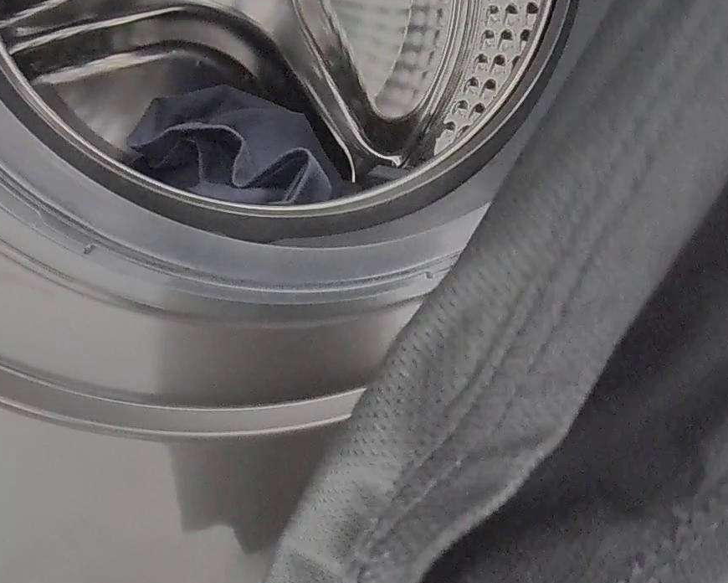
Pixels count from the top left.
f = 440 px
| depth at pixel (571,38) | 22.2 cm. |
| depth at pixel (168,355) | 17.0 cm. |
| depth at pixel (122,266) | 14.5 cm. |
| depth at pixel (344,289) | 18.8 cm. |
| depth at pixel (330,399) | 21.7 cm. |
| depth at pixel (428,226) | 20.6 cm. |
